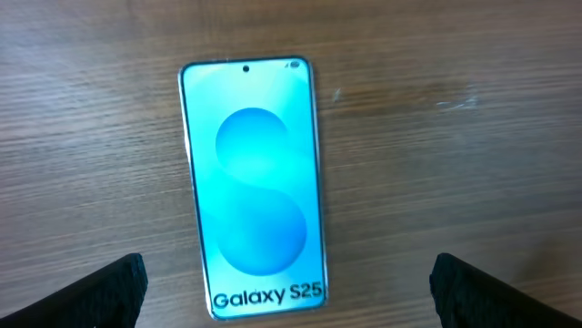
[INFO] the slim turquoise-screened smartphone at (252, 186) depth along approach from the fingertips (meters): 0.073
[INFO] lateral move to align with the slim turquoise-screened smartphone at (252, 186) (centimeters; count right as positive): -2.1
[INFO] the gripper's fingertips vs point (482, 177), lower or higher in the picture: lower
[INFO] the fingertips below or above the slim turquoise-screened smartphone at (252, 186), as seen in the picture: below
